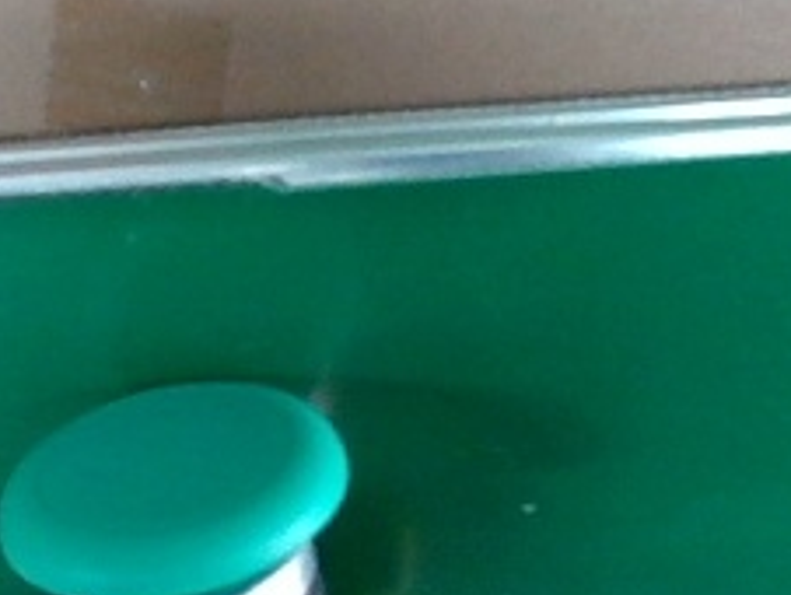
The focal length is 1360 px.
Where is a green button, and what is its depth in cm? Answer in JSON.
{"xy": [180, 491], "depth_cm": 14.8}
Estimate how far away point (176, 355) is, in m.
0.161
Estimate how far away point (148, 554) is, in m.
0.140
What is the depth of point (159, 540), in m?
0.141
